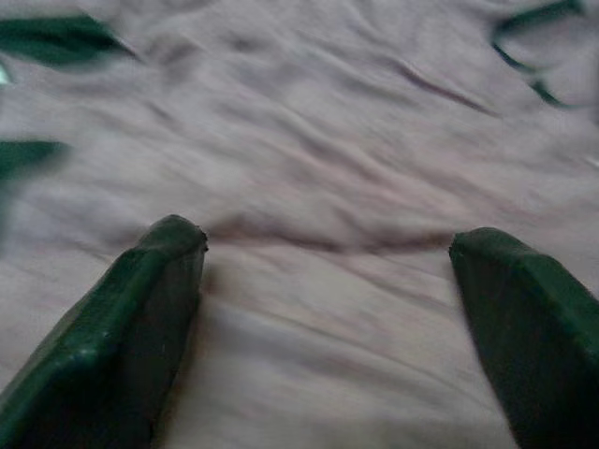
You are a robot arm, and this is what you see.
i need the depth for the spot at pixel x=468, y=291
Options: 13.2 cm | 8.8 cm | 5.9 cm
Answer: 8.8 cm
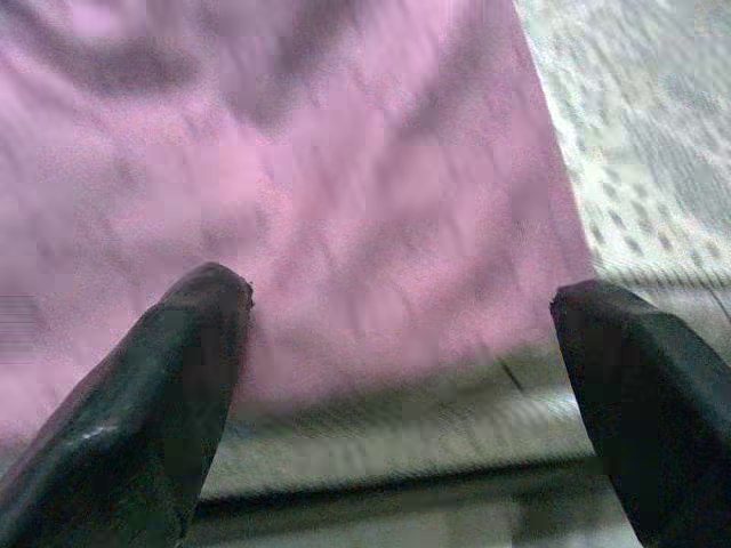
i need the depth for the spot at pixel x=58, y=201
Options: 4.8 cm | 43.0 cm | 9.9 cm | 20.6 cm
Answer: 9.9 cm
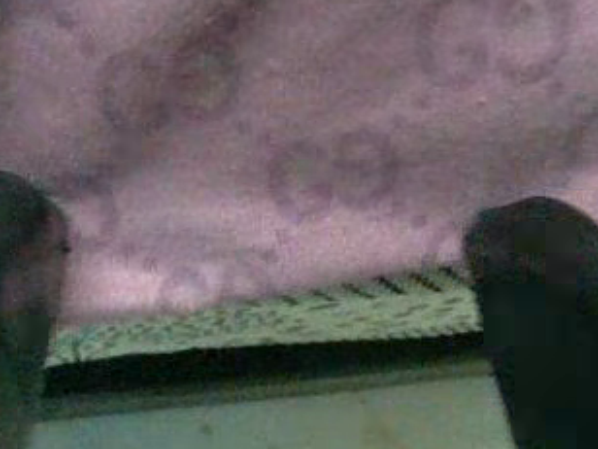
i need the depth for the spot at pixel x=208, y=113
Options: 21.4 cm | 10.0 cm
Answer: 10.0 cm
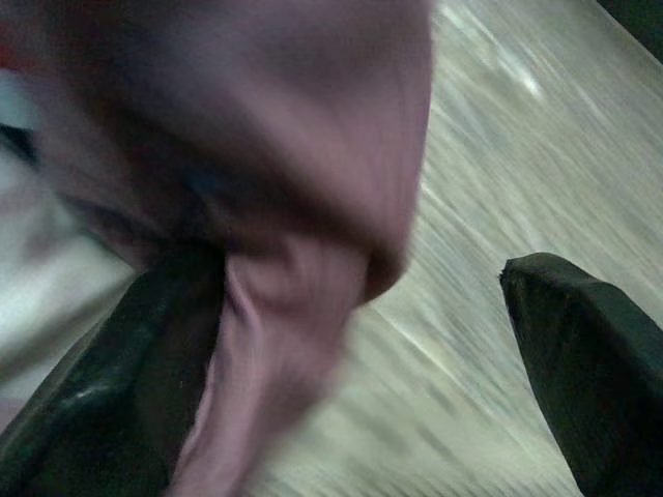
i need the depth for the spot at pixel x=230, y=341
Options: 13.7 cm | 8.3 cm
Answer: 8.3 cm
